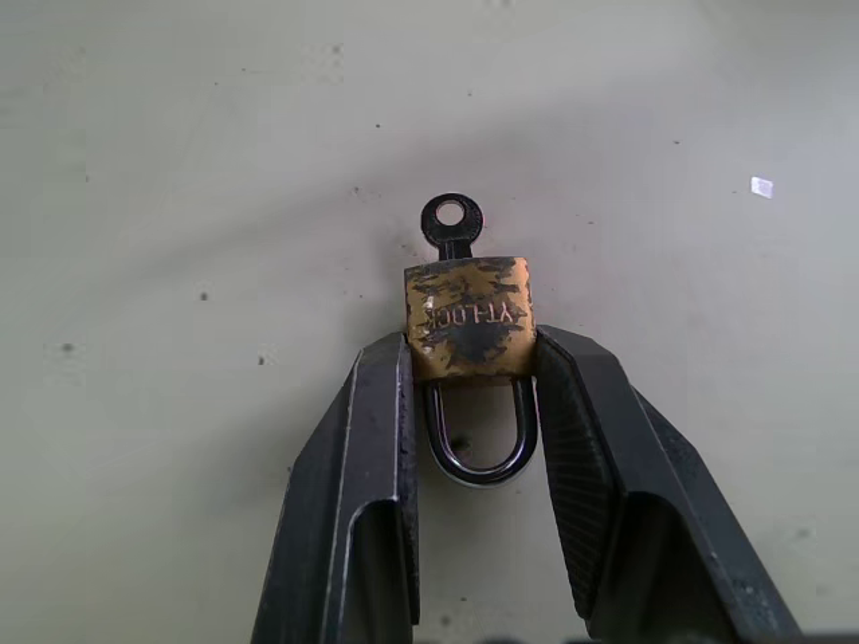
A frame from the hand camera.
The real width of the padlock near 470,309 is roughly 0.022 meters.
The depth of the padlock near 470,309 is 0.095 meters.
